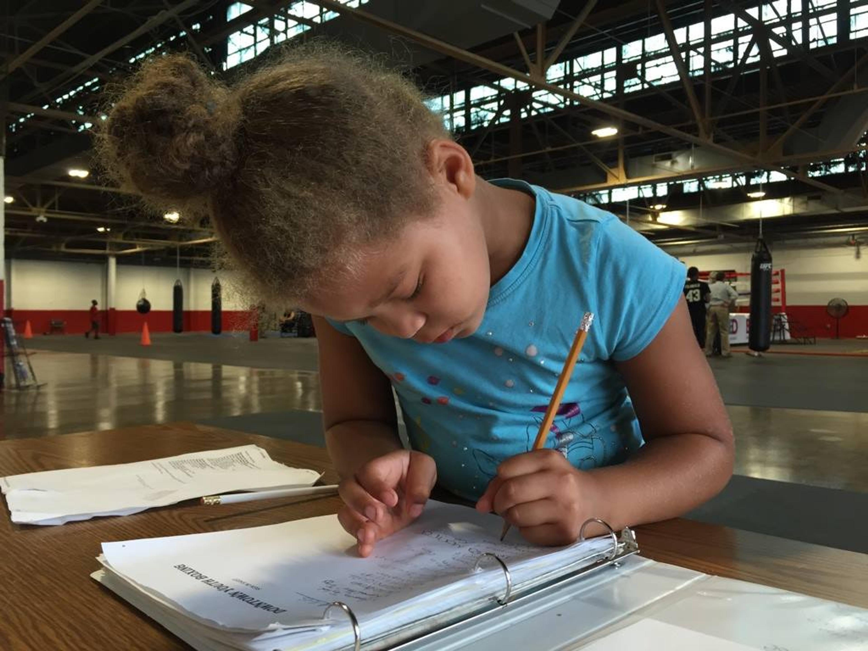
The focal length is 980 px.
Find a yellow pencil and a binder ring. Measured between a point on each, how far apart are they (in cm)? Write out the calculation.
Yellow pencil: pixel (559, 388), depth ≈ 67.4 cm
Binder ring: pixel (505, 574), depth ≈ 56.7 cm
Offset across the image ≈ 11.0 cm
Depth offset = 67.4 - 56.7 = 10.7 cm
Total distance = sqrt(offset across the image^2 + depth offset^2) = sqrt(11.0^2 + 10.7^2) = 15.3 cm
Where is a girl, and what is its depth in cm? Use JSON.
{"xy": [435, 298], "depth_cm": 68.3}
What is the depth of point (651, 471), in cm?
72.8
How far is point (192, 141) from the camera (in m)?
0.651
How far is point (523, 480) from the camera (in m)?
0.638
